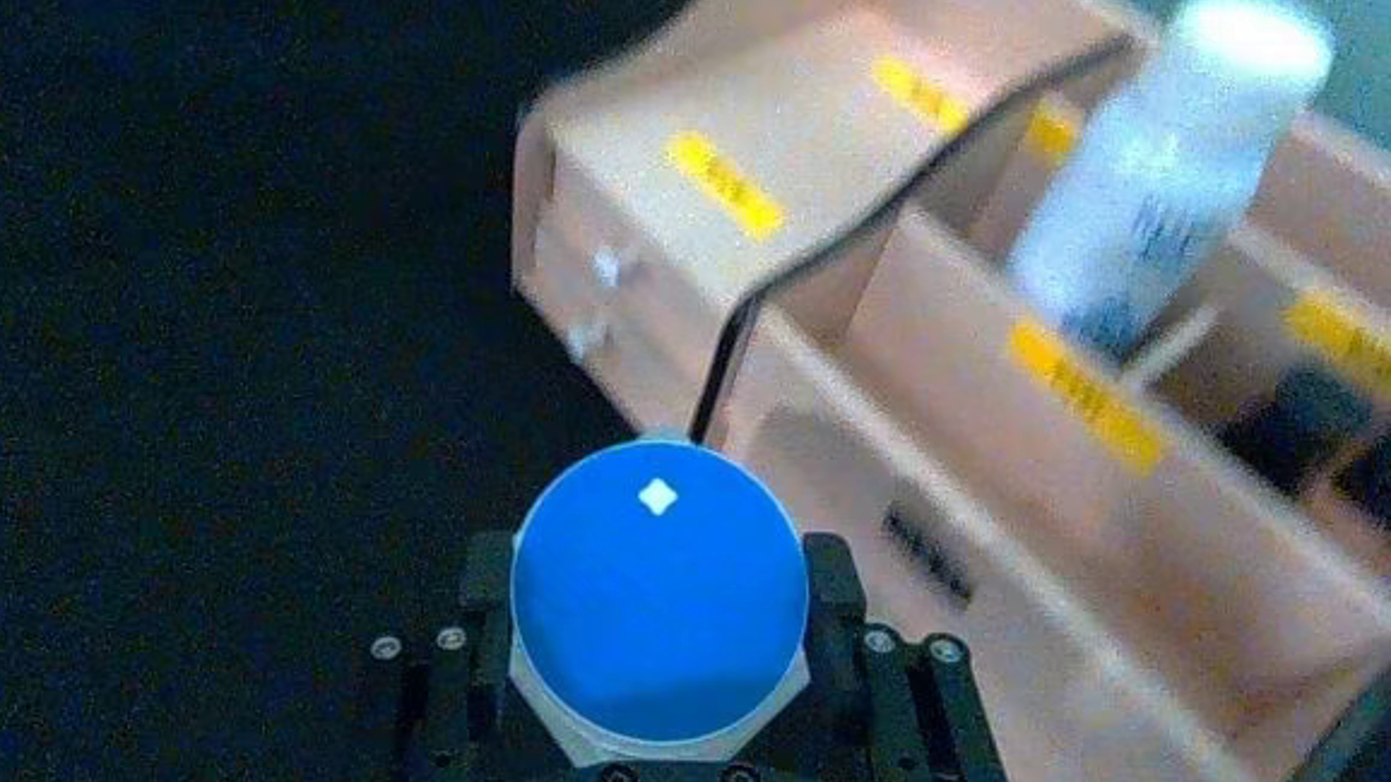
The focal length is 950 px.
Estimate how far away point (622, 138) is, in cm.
33.6
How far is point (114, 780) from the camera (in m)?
0.258
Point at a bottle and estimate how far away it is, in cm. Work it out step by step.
Location: (1163, 172)
Edge pixels: (1047, 314), (1295, 3)
Apparent span = √((1295 − 1047)² + (314 − 3)²) = 398 px
Real span ≈ 9.8 cm
Depth = focal length × real span / apparent span = 950 × 9.8 / 398 = 23.4 cm
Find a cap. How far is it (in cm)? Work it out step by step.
Location: (1242, 56)
Edge pixels: (1171, 24), (1307, 101)
Apparent span = √((1307 − 1171)² + (101 − 24)²) = 156 px
Real span ≈ 3.4 cm
Depth = focal length × real span / apparent span = 950 × 3.4 / 156 = 20.7 cm
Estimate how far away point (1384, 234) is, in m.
0.286
